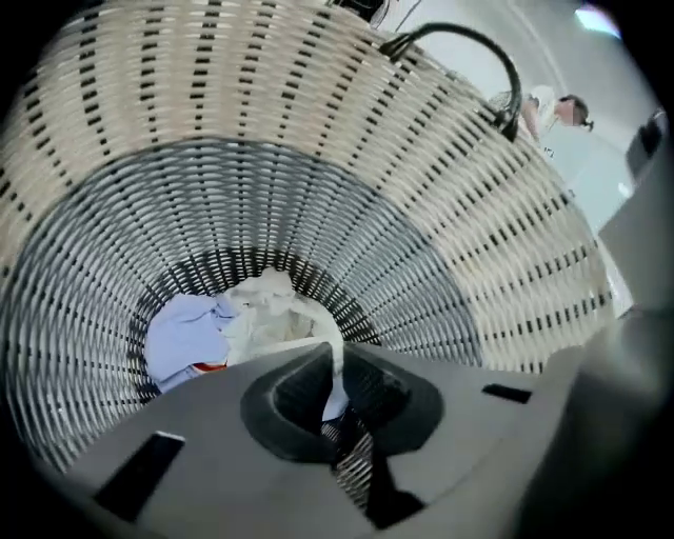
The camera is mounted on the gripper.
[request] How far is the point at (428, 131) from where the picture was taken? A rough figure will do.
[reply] 10 centimetres
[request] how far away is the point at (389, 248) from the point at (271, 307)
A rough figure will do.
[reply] 19 centimetres
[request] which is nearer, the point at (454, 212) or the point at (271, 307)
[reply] the point at (454, 212)
